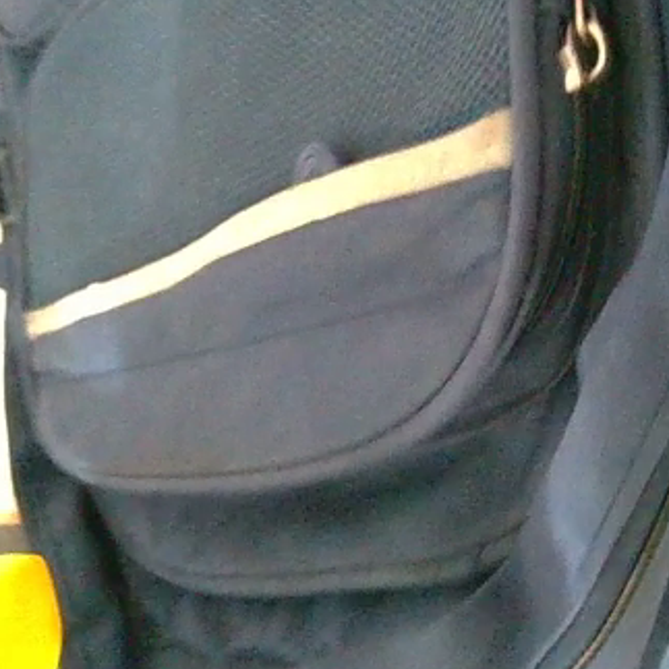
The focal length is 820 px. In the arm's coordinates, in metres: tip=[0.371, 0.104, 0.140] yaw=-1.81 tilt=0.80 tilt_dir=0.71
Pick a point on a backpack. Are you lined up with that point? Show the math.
Backpack: at (398, 114)
Spot straight below the gripper: (604, 516)
Error right in the image ≈ -0.052 m
Error up in the image ≈ 0.072 m
Image right, in the arm's axes = (cos(yaw), sin(yaw)) = (cos(-1.81), sin(-1.81)) = (-0.237, -0.972)
Image up, in the arm's axes = (-sin(yaw), cos(yaw)) = (0.972, -0.237)
Move = error right × image right + error up × image up = -0.052 × (-0.237, -0.972) + 0.072 × (0.972, -0.237) = (0.082, 0.033) m
Target = tip + move = (0.371, 0.104) + (0.082, 0.033) = (0.453, 0.137) m
Length of the move = √(0.082² + 0.033²) = 0.088 m
Lined up (within 0.02 m)? 0.088 ≥ 0.02, so no
